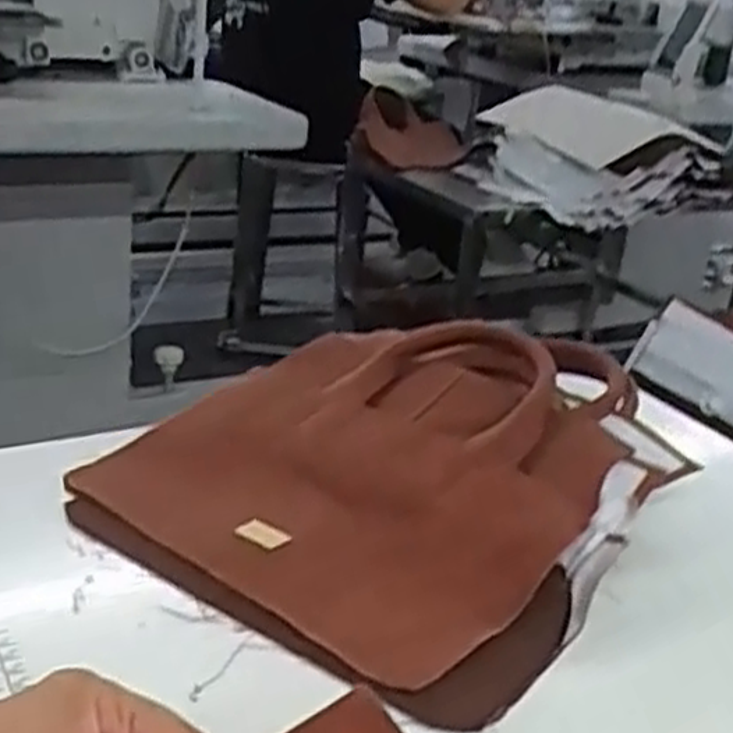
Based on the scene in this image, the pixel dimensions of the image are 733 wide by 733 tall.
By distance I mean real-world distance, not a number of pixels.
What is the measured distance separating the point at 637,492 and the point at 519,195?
63.50 inches

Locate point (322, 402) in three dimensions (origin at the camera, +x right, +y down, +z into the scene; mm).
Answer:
(-26, 21, 634)

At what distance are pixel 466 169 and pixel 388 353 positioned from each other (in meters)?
1.69

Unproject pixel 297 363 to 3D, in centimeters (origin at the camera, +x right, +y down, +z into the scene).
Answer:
(-4.4, -0.2, 67.8)

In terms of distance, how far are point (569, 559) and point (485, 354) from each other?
0.674 feet

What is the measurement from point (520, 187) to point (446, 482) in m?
1.70

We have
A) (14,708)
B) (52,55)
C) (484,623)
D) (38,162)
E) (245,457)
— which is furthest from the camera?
(52,55)

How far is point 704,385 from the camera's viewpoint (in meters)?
1.23

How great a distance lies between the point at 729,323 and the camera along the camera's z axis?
1237 millimetres

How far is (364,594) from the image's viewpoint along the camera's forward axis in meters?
0.52

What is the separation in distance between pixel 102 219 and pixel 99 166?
0.17 m

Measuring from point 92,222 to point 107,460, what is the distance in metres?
1.43

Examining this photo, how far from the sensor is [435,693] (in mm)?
450

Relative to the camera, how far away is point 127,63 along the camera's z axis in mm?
2151

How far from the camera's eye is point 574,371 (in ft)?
2.37

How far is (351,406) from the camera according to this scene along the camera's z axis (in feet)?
2.08

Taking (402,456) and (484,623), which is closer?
(484,623)

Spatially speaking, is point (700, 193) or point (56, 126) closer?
point (56, 126)

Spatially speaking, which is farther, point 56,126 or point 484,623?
point 56,126

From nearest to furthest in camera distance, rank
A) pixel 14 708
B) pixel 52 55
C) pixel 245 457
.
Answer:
pixel 14 708
pixel 245 457
pixel 52 55

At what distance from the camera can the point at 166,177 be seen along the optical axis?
88.00 inches

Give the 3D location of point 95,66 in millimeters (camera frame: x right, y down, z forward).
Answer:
(-543, -601, 2127)

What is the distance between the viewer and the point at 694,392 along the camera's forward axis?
1235mm
